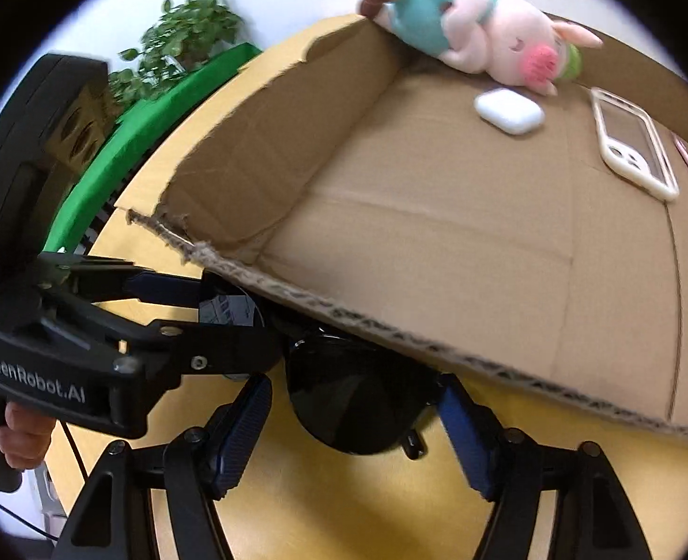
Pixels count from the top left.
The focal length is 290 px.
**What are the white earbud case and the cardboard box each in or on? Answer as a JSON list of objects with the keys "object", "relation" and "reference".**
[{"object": "white earbud case", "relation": "in", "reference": "cardboard box"}, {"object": "cardboard box", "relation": "on", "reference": "table"}]

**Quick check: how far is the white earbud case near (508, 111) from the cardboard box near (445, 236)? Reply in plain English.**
Going straight from the white earbud case near (508, 111) to the cardboard box near (445, 236) covers 11.1 cm.

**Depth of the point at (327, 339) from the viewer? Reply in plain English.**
Measured from the camera, the point at (327, 339) is 11.8 cm away.

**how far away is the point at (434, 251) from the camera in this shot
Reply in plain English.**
The z-distance from the camera to the point at (434, 251) is 14.0 cm.

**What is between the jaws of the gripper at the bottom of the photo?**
A pair of black sunglasses.

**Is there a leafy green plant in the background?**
Yes, at the top left.

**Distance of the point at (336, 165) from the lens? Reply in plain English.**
Measured from the camera, the point at (336, 165) is 19.0 cm away.

